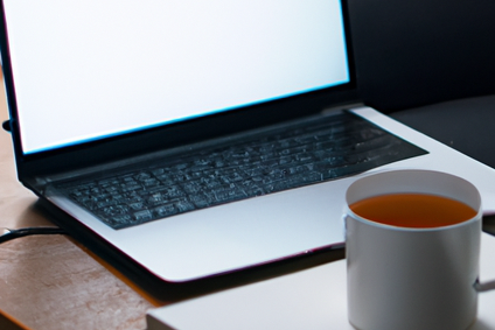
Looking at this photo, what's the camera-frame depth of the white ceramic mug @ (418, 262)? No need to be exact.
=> 786 millimetres.
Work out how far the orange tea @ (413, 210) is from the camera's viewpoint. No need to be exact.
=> 836 millimetres.
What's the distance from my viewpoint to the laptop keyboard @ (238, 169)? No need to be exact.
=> 1031 millimetres.
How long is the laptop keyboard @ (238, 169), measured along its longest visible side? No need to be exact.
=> 260 millimetres.
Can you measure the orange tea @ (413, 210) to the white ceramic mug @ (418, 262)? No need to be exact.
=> 56 millimetres.
